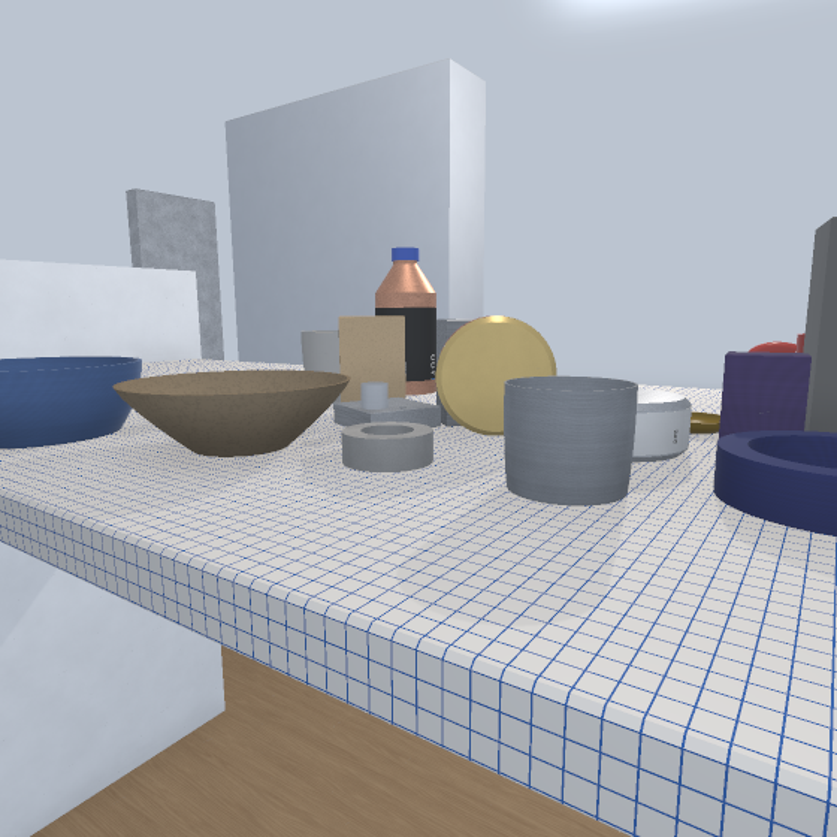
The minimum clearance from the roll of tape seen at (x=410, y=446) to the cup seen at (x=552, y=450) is 51 mm.
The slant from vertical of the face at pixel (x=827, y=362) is 0 deg.
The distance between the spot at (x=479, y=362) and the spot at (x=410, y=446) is 111 mm.
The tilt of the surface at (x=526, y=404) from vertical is 0 deg.
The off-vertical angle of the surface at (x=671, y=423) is 0 deg.
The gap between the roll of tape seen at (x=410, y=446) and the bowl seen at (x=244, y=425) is 22 mm.
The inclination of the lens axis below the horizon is 10 deg.
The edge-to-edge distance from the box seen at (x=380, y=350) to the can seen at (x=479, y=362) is 73 mm.
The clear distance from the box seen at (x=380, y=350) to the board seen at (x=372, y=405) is 7 mm.
